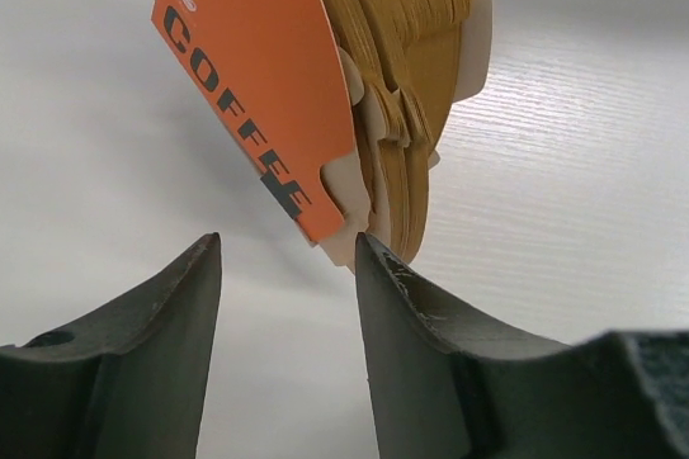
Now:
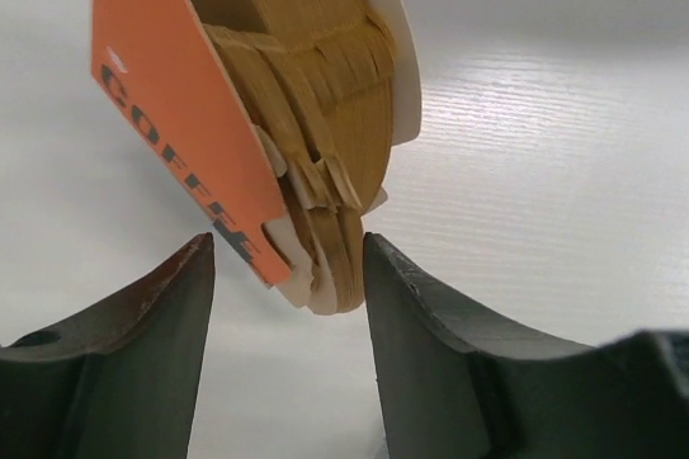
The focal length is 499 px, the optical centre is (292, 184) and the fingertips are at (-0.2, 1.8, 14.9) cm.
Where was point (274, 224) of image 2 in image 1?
[336, 165]
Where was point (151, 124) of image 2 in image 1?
[212, 68]
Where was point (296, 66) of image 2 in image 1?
out of view
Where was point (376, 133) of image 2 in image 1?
[441, 82]
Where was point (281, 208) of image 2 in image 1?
[349, 142]
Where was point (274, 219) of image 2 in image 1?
[337, 159]
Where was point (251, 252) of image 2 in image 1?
[301, 205]
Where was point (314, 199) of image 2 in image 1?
[388, 128]
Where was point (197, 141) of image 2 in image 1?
[263, 78]
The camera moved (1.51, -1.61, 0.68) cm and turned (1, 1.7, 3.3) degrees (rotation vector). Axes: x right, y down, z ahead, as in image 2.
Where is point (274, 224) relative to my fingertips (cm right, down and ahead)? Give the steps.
Same point in image 1: (336, 165)
Lens distortion: small
Without the rotation = (336, 165) rotated by (-1, -1.7, -3.3) degrees = (320, 172)
Disparity in y = 172 − 224 = -52 px
Pixels from centre = 172 − 184 = -12 px
Depth = (focal length × move down − pixels from centre × move ahead) ÷ disparity = (499 × (-1.61) − (-12) × 0.68) ÷ (-52) = (-803.39 − (-8.16)) ÷ (-52) = -795.23 ÷ (-52) = 15.3 cm
Right of the camera = (x − centre x) × depth ÷ focal length = (274 − 292) × 15.3 ÷ 499 = -0.6 cm
Down from the camera = (y − centre y) × depth ÷ focal length = (224 − 184) × 15.3 ÷ 499 = 1.2 cm
From the fingertips = (right, down, depth) − fingertips = (-0.6, 1.2, 15.3) − (-0.2, 1.8, 14.9) = (-0.4, -0.6, 0.4) cm
Between the fingers? maybe
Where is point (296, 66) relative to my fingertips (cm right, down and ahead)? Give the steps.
Same point in image 1: out of view, so can't triangulate
Depth ≈ 13.2 cm
Right of the camera = (x − centre x) × depth ÷ focal length = (296 − 292) × 13.2 ÷ 499 = 0.1 cm
Down from the camera = (y − centre y) × depth ÷ focal length = (66 − 184) × 13.2 ÷ 499 = -3.1 cm
From the fingertips = (right, down, depth) − fingertips = (0.1, -3.1, 13.2) − (-0.2, 1.8, 14.9) = (0.3, -4.9, -1.7) cm
Between the fingers? no
